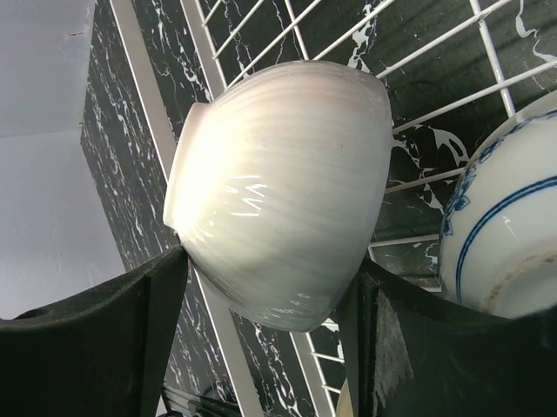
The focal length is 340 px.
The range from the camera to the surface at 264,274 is 0.110 m.
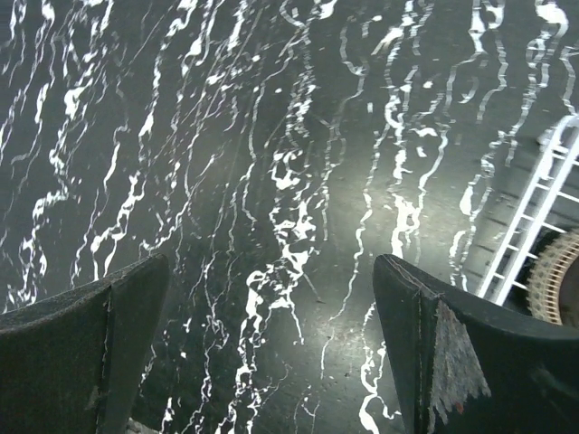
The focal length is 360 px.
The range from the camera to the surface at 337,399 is 0.356 m.
